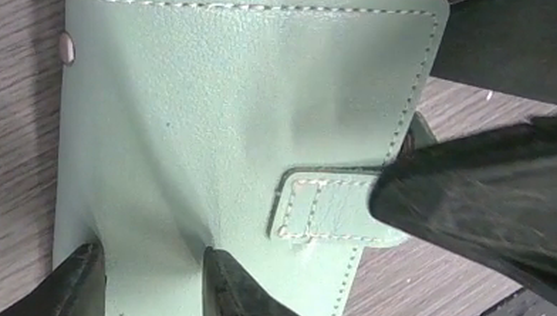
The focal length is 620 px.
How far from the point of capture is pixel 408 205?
0.120 meters

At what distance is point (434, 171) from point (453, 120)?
0.362 ft

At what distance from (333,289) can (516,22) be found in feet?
0.258

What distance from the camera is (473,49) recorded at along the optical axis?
0.160 metres

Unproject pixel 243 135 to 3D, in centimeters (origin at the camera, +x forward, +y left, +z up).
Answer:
(13.4, 0.8, 0.5)

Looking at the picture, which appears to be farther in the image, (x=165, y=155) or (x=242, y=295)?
(x=165, y=155)

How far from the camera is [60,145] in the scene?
0.434 ft

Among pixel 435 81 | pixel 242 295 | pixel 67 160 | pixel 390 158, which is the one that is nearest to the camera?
pixel 242 295

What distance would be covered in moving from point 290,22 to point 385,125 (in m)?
0.036

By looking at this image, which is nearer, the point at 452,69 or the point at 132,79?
the point at 132,79

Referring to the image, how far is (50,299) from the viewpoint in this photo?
0.326ft

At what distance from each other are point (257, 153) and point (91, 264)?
0.044 m

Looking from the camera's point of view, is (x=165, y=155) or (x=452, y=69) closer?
(x=165, y=155)

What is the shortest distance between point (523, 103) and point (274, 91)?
0.138m

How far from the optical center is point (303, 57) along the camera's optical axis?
128mm

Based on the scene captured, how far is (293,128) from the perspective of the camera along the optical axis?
0.451ft

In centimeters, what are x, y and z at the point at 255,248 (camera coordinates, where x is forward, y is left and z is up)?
(15.4, 0.6, -2.3)

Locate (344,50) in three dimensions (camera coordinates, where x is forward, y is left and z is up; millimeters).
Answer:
(130, -13, 22)

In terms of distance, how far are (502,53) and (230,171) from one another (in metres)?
0.072

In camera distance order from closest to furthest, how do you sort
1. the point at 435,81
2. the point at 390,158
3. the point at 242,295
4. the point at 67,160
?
the point at 242,295 < the point at 67,160 < the point at 390,158 < the point at 435,81

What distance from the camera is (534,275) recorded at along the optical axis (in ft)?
0.402

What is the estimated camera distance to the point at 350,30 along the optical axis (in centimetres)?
12.8

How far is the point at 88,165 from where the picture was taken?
0.128m
